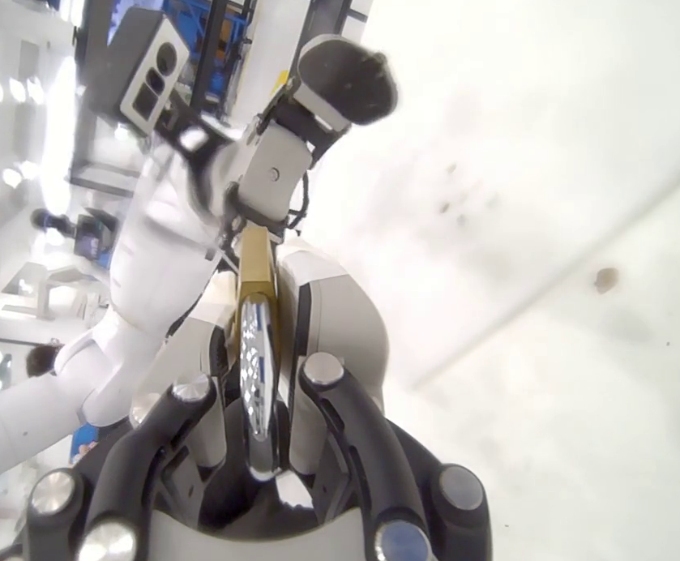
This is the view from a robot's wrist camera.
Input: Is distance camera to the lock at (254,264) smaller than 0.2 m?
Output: yes
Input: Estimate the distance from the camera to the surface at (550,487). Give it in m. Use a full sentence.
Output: The distance from the camera to the surface at (550,487) comes out to 0.233 m.
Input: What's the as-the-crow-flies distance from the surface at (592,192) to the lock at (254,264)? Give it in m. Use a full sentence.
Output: The surface at (592,192) and the lock at (254,264) are 0.218 m apart.
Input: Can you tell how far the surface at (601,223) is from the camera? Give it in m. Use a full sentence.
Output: The distance between the lens and the surface at (601,223) is 0.237 m.
